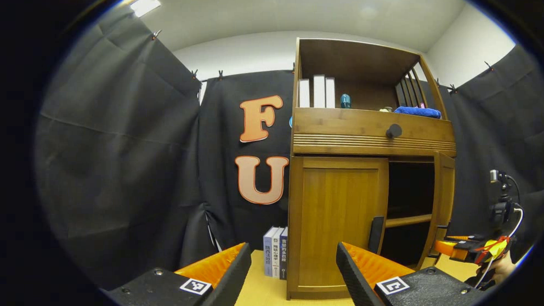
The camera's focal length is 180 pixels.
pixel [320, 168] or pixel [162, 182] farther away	Pixel [162, 182]
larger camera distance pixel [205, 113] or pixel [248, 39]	Pixel [248, 39]
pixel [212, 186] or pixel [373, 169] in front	Pixel [373, 169]
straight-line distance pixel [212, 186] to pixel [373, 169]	0.919 m
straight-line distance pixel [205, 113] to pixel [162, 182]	0.598 m
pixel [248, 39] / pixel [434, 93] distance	2.639 m
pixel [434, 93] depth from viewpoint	0.455 m
